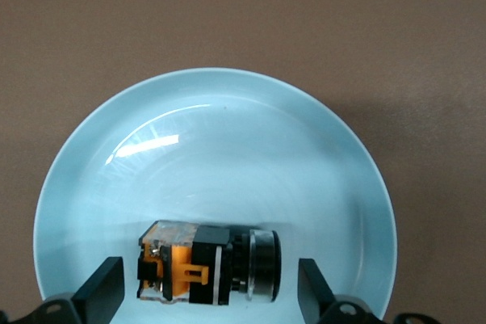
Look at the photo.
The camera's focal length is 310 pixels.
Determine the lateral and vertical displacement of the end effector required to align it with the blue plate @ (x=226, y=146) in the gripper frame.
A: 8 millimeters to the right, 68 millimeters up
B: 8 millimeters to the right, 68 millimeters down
A
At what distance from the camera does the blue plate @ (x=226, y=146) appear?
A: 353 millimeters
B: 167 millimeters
B
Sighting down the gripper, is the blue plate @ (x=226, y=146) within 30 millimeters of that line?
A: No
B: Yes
A
